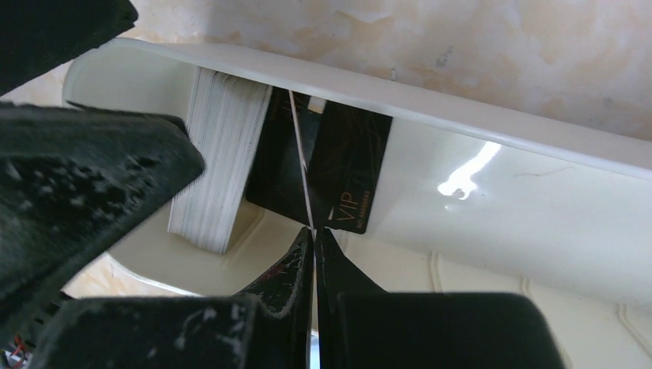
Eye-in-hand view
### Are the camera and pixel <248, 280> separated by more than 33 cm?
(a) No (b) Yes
a

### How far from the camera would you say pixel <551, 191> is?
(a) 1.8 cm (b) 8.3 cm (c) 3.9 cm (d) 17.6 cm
d

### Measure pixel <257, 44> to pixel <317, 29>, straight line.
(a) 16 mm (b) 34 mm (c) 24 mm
b

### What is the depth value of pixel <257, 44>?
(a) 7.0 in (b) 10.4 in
a

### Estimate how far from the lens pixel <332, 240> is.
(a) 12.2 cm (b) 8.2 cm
a

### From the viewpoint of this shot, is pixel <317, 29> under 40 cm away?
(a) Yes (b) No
a

